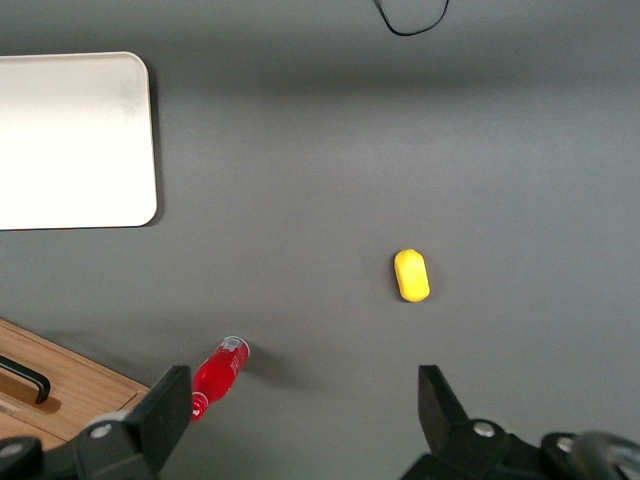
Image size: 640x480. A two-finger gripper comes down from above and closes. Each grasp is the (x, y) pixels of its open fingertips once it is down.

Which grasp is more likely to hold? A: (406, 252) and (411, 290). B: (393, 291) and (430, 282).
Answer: B

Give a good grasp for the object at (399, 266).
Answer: [[389, 277], [429, 269]]

